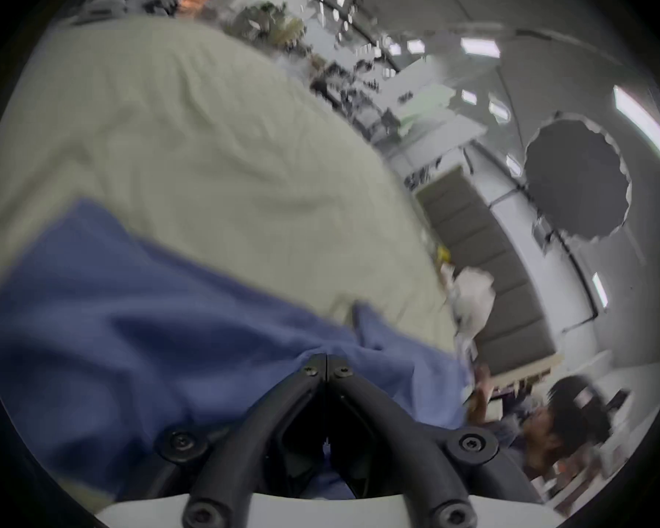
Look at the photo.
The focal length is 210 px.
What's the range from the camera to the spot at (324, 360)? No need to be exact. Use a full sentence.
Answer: From the viewpoint of this photo, the spot at (324, 360) is 9cm away.
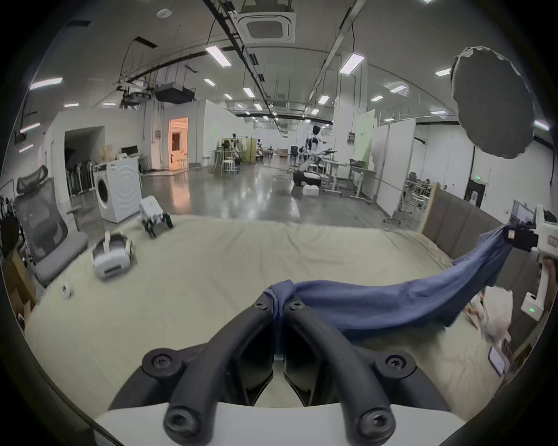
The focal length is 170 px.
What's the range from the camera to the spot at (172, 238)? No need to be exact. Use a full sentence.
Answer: From the viewpoint of this photo, the spot at (172, 238) is 66cm away.
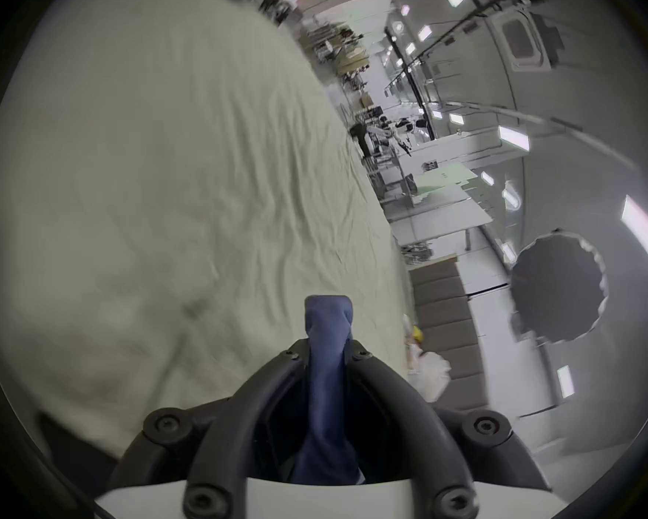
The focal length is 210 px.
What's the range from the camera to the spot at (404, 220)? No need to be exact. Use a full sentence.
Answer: From the viewpoint of this photo, the spot at (404, 220) is 360cm away.
